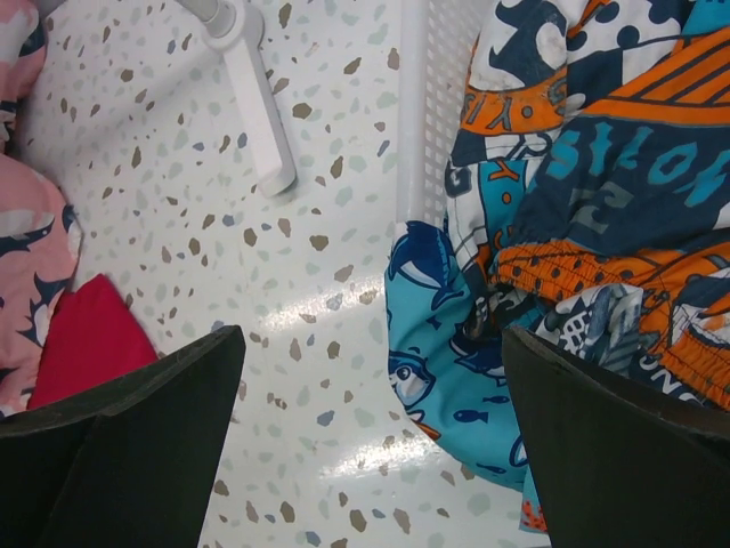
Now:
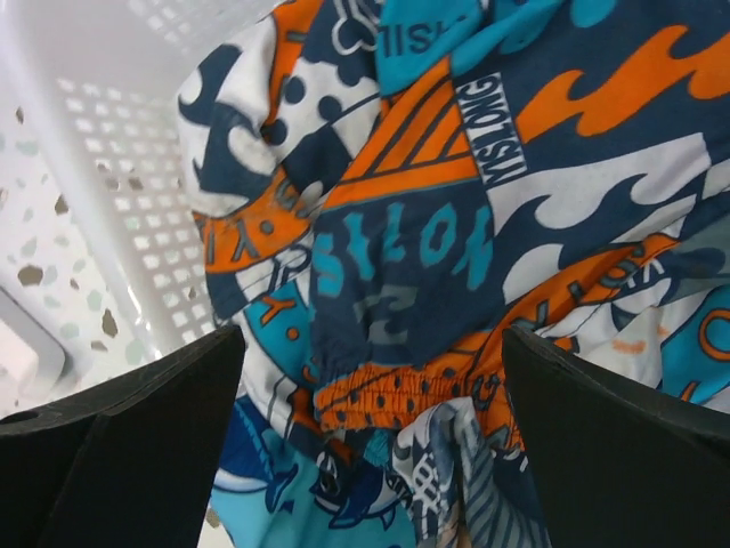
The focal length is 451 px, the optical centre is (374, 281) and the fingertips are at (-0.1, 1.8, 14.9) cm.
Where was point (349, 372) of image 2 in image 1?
[540, 242]
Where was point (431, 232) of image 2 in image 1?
[667, 159]
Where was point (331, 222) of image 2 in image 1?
[583, 124]
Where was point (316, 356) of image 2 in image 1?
[515, 224]
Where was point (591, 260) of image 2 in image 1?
out of view
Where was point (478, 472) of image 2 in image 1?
[623, 345]
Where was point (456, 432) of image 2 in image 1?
[616, 312]
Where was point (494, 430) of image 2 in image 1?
[646, 332]
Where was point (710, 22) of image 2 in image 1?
out of view
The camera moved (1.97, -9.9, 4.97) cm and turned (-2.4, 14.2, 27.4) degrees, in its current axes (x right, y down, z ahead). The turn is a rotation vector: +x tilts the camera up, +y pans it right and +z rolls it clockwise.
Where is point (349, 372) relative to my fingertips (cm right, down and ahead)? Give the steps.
Same point in image 1: (540, 242)
Lens distortion: small
Corrected for the turn = (540, 242) rotated by (2.4, -14.2, -27.4) degrees = (388, 182)
Disparity in y = 182 - 372 = -190 px
Pixels from centre = 182 - 281 = -99 px
Depth = (focal length * move down - pixels from centre * move ahead) / disparity = (451 * (-9.9) - (-99) * 4.97) / (-190) = (-4464.9 - (-492.03)) / (-190) = -3972.87 / (-190) = 20.9 cm
Right of the camera = (x - centre x) * depth / focal length = (349 - 374) * 20.9 / 451 = -1.2 cm
Down from the camera = (y - centre y) * depth / focal length = (372 - 281) * 20.9 / 451 = 4.2 cm
Offset = (right, down, depth) - fingertips = (-1.2, 4.2, 20.9) - (-0.1, 1.8, 14.9) = (-1.1, 2.4, 6.0) cm
Between the fingers? no
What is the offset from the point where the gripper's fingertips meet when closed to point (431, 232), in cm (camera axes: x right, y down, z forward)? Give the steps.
Same point in image 1: (667, 159)
Lens distortion: small
Corrected for the turn = (667, 159) rotated by (2.4, -14.2, -27.4) degrees = (453, 65)
Disparity in y = 65 - 232 = -167 px
Pixels from centre = 65 - 281 = -216 px
Depth = (focal length * move down - pixels from centre * move ahead) / disparity = (451 * (-9.9) - (-216) * 4.97) / (-167) = (-4464.9 - (-1073.52)) / (-167) = -3391.38 / (-167) = 20.3 cm
Right of the camera = (x - centre x) * depth / focal length = (431 - 374) * 20.3 / 451 = 2.6 cm
Down from the camera = (y - centre y) * depth / focal length = (232 - 281) * 20.3 / 451 = -2.2 cm
Offset = (right, down, depth) - fingertips = (2.6, -2.2, 20.3) - (-0.1, 1.8, 14.9) = (2.7, -4.0, 5.4) cm
Between the fingers? no
